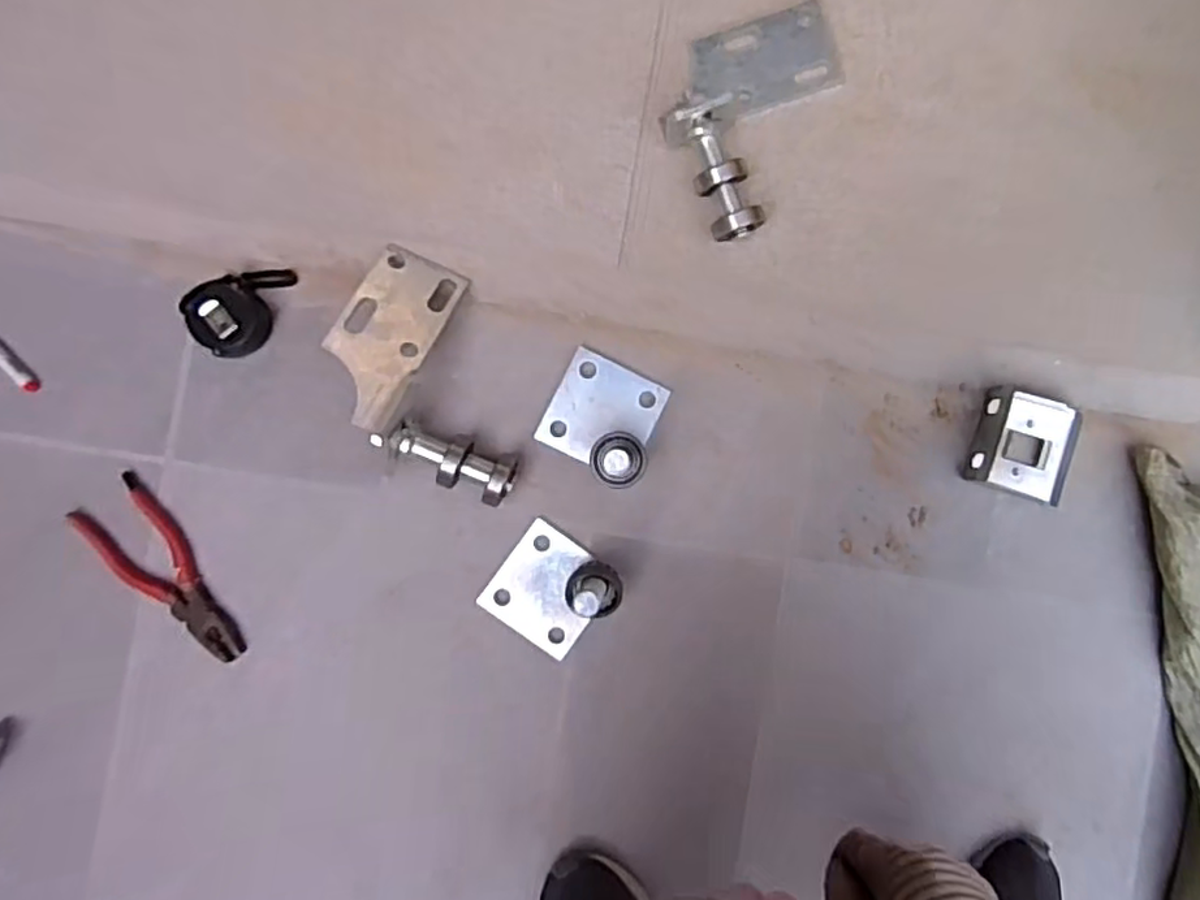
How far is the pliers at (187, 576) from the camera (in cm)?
74.6
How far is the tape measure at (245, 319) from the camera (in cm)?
73.6
